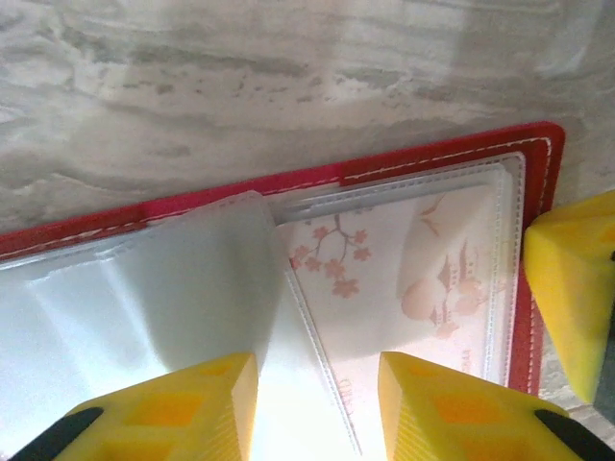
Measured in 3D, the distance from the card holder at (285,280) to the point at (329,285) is 1.1 centimeters.
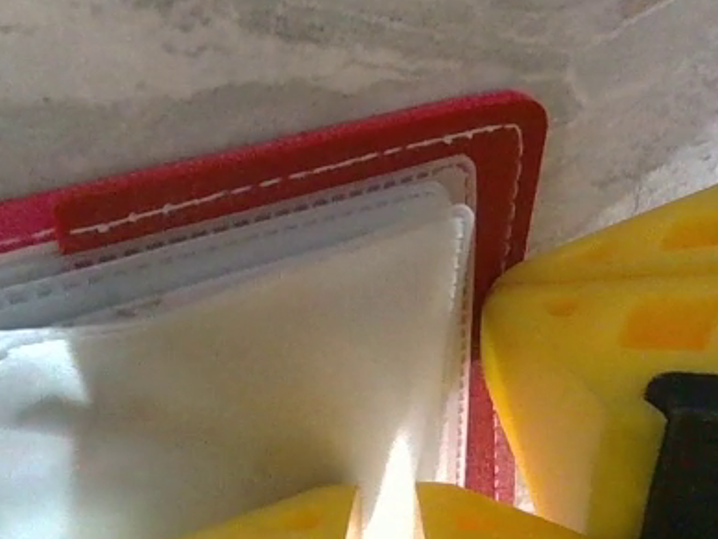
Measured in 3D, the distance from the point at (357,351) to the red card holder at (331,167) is 2.1 centimeters.
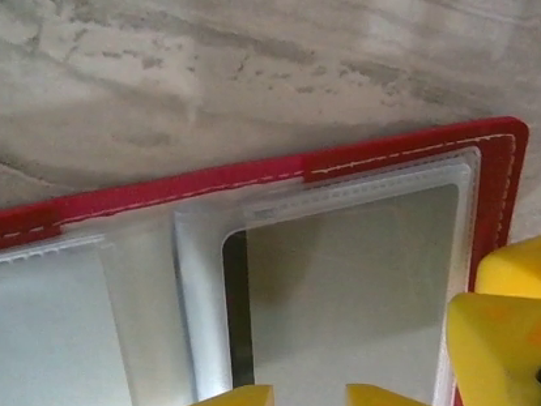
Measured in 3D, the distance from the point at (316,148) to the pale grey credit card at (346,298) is 3.2 centimeters.
